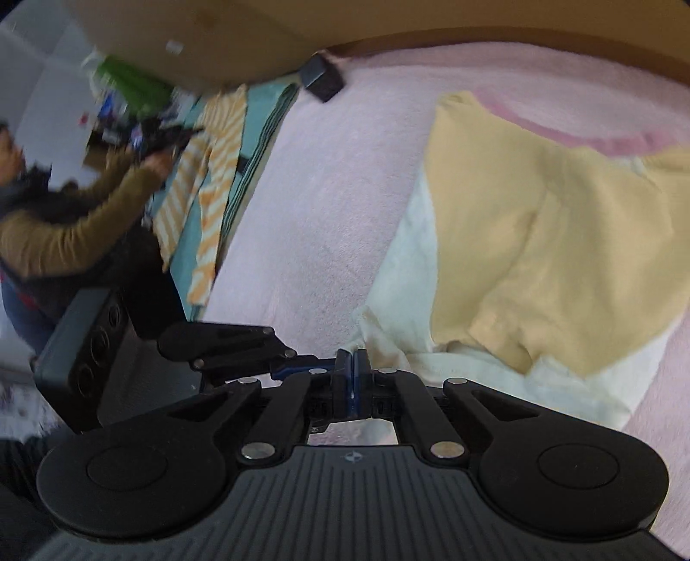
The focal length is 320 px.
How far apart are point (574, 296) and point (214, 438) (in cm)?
20.1

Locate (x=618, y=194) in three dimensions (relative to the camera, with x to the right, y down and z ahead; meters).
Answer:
(0.165, -0.059, 0.144)

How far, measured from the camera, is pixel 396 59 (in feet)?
1.082

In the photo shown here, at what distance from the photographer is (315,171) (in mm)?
375

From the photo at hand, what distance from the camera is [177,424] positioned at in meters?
0.063

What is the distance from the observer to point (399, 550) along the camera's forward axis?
3.6 centimetres

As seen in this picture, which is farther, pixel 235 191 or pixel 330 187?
pixel 235 191

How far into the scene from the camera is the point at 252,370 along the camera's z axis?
0.210 meters

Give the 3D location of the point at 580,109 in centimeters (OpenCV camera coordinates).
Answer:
(18.3, -14.5, 18.2)

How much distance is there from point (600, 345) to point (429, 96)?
0.285 m

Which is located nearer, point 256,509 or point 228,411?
point 256,509

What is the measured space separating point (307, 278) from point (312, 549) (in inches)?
12.68

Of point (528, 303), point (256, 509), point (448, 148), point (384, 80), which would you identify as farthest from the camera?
point (384, 80)

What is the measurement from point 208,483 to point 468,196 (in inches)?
9.94

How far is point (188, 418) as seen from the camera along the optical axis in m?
0.073

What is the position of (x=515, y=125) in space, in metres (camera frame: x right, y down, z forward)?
(0.130, -0.132, 0.212)

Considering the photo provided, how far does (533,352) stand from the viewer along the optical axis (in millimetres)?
176

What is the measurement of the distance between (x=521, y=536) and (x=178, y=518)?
0.055m

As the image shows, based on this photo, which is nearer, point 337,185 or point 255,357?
point 255,357

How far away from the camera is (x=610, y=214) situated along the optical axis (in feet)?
0.483

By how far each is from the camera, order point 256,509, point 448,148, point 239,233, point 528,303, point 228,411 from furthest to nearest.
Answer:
1. point 239,233
2. point 448,148
3. point 528,303
4. point 228,411
5. point 256,509

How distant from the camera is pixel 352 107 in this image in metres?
0.361

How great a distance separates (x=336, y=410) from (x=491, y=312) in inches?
5.64
